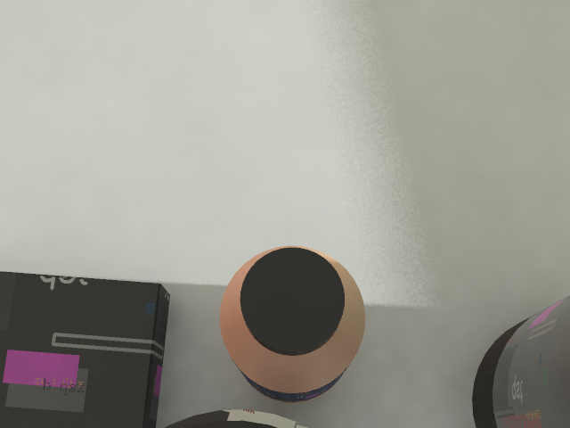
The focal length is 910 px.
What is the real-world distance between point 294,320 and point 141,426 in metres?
0.115

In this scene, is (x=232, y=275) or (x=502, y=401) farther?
(x=232, y=275)

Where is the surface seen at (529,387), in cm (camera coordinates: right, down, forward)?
(7.6, 5.4, 28.5)

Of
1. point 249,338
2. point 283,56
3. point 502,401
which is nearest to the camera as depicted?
point 249,338

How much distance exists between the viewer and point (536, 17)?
41.9 cm

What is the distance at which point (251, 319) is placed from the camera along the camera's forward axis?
260mm

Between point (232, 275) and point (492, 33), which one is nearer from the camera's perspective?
point (232, 275)

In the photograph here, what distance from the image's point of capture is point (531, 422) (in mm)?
287

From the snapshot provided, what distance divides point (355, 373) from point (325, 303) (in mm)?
128

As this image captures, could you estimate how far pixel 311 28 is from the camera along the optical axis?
1.373ft

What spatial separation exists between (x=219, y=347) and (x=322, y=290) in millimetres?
132

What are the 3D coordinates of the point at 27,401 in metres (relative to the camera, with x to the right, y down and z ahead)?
(-0.098, 0.072, 0.348)

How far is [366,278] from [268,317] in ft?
0.447

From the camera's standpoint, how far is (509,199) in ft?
1.306

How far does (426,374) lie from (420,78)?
13.2 cm

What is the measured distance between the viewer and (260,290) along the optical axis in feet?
0.858

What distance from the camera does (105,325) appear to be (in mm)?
355

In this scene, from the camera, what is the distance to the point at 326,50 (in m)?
0.416

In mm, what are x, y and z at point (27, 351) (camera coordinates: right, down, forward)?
(-100, 53, 353)

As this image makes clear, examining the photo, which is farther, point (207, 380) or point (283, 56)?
point (283, 56)

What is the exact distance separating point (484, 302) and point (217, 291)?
11.3cm

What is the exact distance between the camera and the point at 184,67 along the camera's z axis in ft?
1.360

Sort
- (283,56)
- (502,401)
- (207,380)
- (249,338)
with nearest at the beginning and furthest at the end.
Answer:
(249,338) → (502,401) → (207,380) → (283,56)
